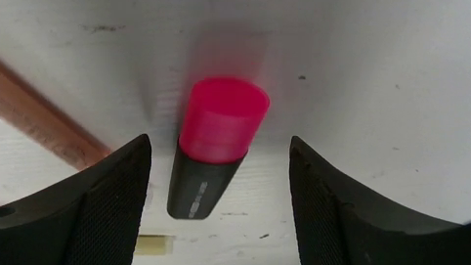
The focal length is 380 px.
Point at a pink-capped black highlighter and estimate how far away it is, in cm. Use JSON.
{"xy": [228, 108], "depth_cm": 11.9}
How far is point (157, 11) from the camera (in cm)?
10.6
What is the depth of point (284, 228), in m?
0.26
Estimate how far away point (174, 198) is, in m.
0.18
